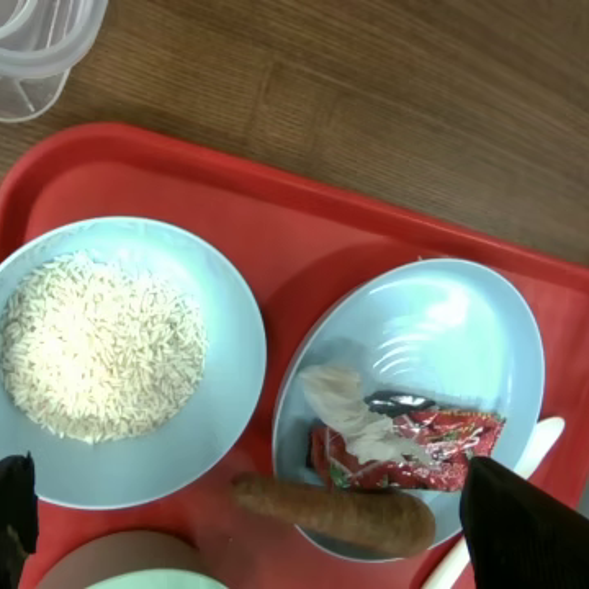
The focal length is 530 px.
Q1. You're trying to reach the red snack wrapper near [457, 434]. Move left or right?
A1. right

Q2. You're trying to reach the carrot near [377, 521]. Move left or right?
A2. right

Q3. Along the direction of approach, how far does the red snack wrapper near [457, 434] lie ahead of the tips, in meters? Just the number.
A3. 0.183

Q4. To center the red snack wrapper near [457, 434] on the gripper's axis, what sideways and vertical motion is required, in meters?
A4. right: 0.125 and down: 0.145

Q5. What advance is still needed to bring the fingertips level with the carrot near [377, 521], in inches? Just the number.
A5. 5.1

